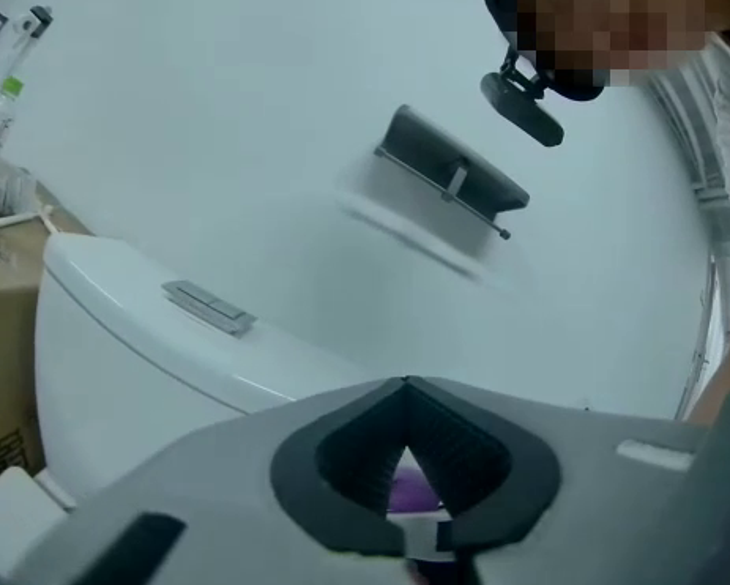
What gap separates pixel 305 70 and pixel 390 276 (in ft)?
1.46

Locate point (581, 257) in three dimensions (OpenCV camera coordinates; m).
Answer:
(0.591, -0.079, 0.493)

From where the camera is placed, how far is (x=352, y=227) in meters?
0.41

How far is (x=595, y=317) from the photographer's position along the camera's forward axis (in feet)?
1.75

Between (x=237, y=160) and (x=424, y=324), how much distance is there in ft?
1.50

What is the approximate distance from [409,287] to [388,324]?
0.08 m

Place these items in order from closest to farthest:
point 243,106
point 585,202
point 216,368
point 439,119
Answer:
point 216,368, point 243,106, point 439,119, point 585,202

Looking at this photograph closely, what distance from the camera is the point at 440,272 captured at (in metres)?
0.44

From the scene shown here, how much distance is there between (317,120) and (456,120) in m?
0.29

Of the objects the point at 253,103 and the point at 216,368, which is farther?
the point at 253,103

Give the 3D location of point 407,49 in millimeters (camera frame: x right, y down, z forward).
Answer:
(76, -537, 362)

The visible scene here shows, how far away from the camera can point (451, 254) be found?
437 mm

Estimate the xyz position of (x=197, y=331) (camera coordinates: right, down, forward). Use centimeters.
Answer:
(-13.4, 3.4, 17.6)

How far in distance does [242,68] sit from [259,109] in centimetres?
11.8

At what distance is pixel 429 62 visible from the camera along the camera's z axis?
1.221 feet

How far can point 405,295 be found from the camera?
43.5 centimetres

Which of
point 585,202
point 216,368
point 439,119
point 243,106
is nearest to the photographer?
point 216,368

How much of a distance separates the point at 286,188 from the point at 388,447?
1.322 ft

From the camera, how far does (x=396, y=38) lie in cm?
35.5

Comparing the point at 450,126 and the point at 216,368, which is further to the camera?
the point at 450,126

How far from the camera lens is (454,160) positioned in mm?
339

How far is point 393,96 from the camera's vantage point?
0.38m
